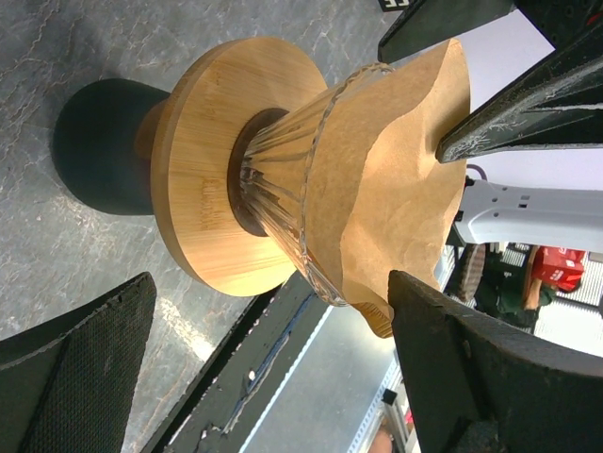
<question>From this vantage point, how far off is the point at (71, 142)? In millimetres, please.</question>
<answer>229 mm.</answer>
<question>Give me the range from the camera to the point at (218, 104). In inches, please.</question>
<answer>6.2 in.</answer>
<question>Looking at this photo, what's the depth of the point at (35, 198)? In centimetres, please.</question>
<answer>23.8 cm.</answer>
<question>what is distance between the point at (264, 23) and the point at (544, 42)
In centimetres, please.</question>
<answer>47.1 cm.</answer>
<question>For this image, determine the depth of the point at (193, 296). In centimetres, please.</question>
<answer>36.5 cm.</answer>
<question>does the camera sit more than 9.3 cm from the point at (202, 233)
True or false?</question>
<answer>True.</answer>
